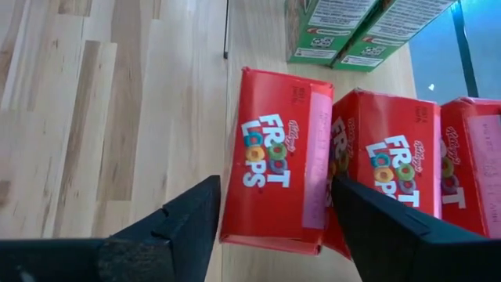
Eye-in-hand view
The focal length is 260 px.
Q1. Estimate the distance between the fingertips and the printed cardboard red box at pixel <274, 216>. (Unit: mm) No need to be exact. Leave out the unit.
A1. 18

